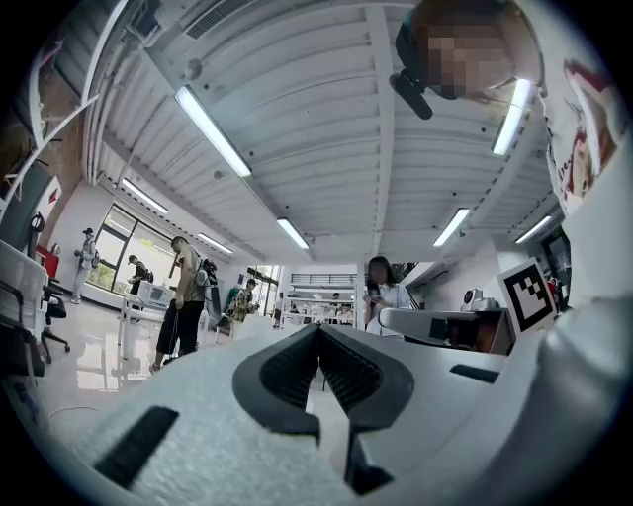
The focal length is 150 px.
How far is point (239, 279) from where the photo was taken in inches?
239.01

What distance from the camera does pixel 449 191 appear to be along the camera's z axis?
1941 mm

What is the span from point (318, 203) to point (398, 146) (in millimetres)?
1562

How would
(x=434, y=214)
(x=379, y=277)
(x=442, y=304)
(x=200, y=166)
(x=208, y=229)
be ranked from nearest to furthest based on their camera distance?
(x=379, y=277) → (x=200, y=166) → (x=434, y=214) → (x=208, y=229) → (x=442, y=304)

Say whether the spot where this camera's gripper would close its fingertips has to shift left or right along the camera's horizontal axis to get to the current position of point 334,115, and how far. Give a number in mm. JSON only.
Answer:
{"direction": "right", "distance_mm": 187}

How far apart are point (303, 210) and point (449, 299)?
599.1 centimetres

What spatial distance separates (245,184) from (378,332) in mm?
2473

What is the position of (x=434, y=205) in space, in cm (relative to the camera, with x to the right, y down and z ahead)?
(220.5, -88.2, 230.3)

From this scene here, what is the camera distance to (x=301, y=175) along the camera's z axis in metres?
2.102

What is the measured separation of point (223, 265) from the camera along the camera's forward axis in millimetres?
5408

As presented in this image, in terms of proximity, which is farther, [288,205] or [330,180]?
[288,205]

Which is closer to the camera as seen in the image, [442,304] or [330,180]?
[330,180]

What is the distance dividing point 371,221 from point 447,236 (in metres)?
1.580

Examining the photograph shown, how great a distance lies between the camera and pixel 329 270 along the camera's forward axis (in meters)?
5.821

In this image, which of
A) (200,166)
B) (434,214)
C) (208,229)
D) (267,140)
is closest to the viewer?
(267,140)

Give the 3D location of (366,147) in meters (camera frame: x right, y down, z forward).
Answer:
(0.623, -1.313, 1.601)

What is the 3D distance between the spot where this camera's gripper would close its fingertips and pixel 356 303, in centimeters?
409.6

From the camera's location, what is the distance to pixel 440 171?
1665 mm

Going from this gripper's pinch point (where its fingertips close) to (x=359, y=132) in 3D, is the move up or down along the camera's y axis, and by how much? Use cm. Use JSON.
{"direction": "up", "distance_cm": 144.8}

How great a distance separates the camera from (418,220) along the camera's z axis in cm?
277.4

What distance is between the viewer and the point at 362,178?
205.4cm

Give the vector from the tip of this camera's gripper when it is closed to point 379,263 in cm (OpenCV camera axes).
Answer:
(59.9, 5.7, 127.6)

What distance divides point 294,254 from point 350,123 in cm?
413.1

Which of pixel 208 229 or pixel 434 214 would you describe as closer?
pixel 434 214

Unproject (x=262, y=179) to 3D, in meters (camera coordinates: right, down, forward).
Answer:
(-0.873, -1.174, 2.190)

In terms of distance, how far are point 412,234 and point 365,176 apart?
2.191m

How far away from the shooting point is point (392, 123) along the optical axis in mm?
1118
